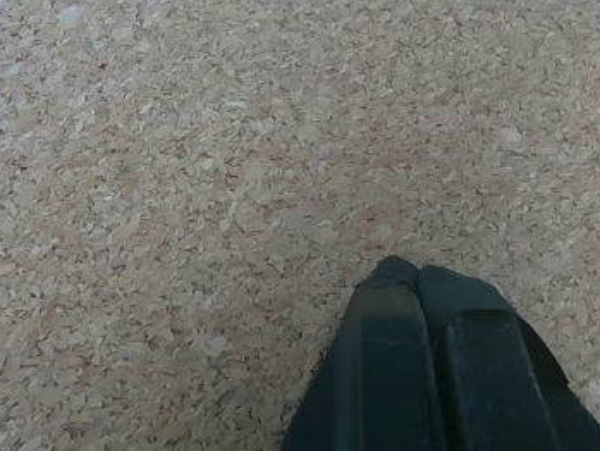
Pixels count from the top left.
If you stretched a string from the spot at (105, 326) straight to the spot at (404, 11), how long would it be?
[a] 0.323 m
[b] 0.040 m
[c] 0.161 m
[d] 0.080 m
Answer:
[d] 0.080 m
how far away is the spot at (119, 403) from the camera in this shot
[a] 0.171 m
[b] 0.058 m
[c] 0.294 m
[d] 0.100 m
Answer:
[d] 0.100 m
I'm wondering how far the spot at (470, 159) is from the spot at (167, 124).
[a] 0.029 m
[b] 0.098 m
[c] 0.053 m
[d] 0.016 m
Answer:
[c] 0.053 m
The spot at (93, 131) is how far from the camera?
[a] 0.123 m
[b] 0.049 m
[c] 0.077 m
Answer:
[a] 0.123 m
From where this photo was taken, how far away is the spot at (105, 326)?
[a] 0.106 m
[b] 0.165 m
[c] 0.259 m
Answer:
[a] 0.106 m
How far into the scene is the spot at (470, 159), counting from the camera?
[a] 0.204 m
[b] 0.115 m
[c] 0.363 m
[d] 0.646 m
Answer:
[b] 0.115 m
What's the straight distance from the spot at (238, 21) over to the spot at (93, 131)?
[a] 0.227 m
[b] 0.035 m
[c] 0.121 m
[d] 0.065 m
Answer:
[b] 0.035 m
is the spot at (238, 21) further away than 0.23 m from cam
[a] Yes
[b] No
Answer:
[b] No
